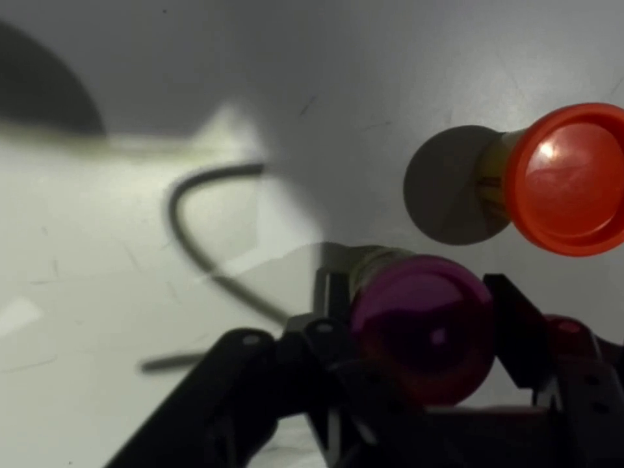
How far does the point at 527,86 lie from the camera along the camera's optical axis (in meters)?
0.201

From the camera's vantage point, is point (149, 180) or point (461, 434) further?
point (149, 180)

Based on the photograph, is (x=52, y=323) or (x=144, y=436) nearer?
(x=144, y=436)

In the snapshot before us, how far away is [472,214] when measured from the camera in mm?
211

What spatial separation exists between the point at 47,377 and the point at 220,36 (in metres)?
0.169

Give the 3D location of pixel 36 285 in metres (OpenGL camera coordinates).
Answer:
(-0.120, -0.023, -0.213)

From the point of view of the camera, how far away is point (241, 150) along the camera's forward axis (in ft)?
0.669

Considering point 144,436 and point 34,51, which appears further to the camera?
point 34,51

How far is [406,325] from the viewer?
0.151m

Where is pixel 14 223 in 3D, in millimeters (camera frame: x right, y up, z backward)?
(-126, 5, -208)

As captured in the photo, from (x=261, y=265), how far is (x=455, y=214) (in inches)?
3.53

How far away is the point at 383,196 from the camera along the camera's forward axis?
20.9 centimetres

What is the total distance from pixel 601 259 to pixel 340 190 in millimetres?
126

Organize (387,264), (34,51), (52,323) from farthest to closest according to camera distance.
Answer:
(52,323)
(34,51)
(387,264)

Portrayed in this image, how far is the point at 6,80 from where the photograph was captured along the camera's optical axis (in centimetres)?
19.7

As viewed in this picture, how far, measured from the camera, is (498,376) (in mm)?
226

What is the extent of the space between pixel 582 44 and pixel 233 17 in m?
0.146

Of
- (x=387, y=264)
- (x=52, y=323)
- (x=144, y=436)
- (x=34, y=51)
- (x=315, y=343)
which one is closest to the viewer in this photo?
(x=144, y=436)

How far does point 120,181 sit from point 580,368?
181 millimetres

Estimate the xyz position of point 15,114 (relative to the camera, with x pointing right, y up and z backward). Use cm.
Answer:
(-12.0, 4.9, -20.0)

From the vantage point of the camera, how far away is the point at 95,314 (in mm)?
216

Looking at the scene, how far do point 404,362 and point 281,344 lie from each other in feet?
0.155

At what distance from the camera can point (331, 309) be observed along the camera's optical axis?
0.143m
